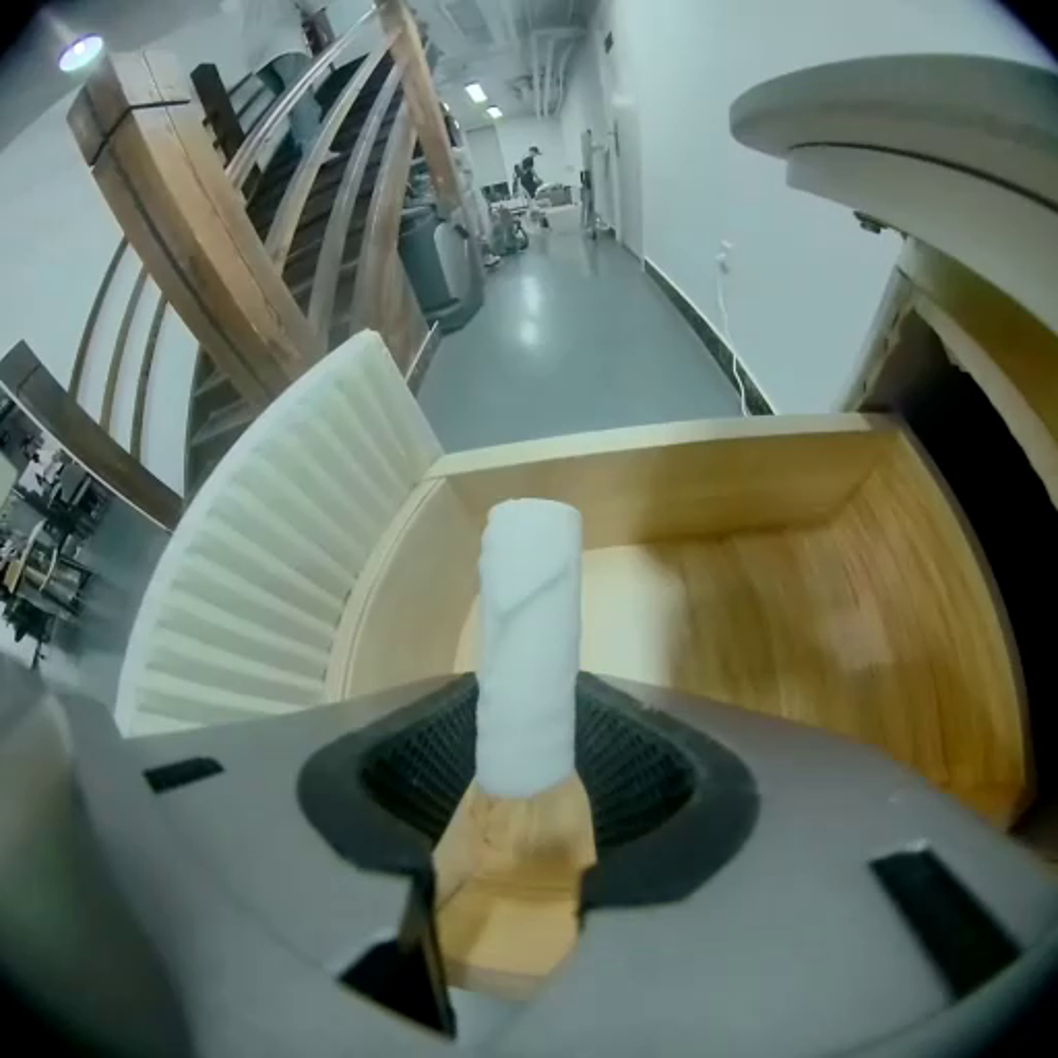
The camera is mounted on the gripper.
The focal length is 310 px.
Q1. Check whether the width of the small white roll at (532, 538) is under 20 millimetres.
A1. no

